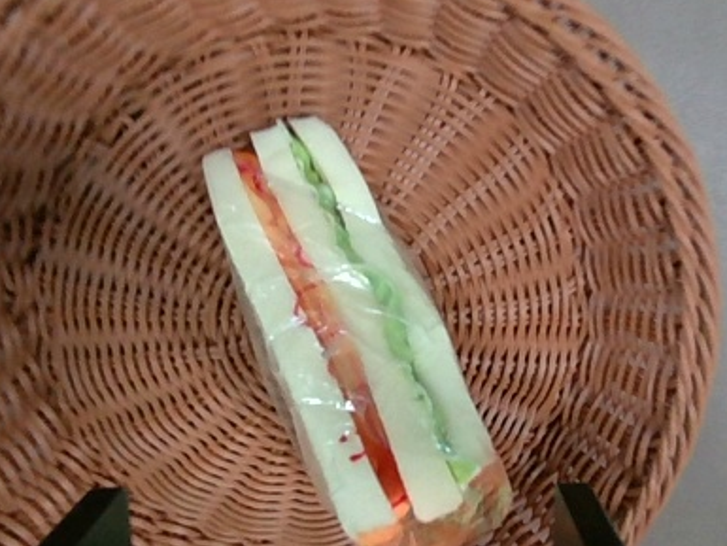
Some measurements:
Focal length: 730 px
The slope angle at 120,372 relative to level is 1°.
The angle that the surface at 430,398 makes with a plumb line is 37°.
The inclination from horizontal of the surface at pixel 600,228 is 61°.
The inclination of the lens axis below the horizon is 75°.
